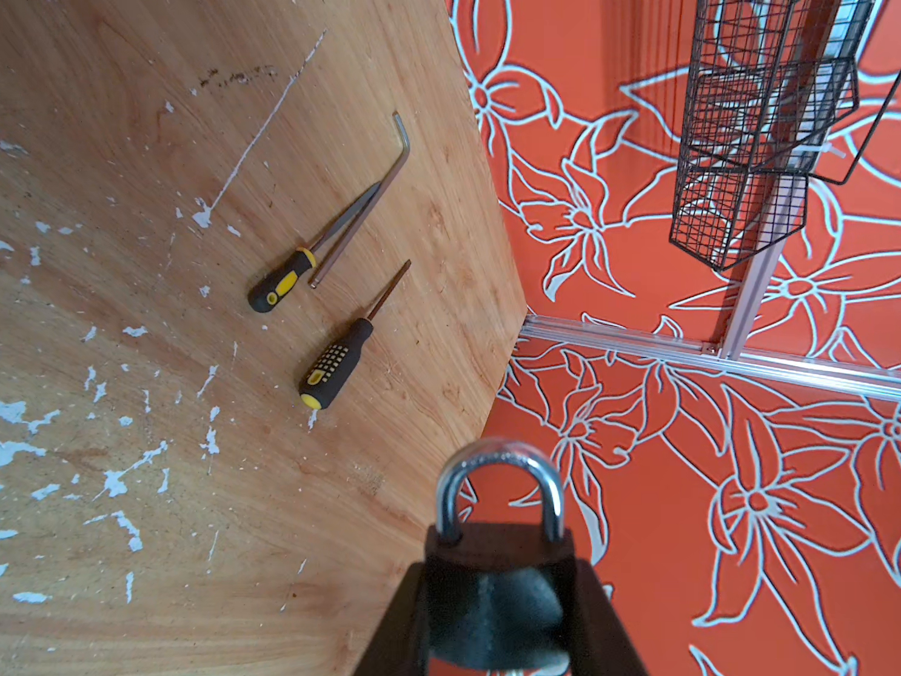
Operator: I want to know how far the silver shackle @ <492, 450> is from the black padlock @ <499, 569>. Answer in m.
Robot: 0.02 metres.
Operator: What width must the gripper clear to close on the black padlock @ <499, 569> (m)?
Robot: 0.03 metres.
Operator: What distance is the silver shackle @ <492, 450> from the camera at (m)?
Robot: 0.09 metres.
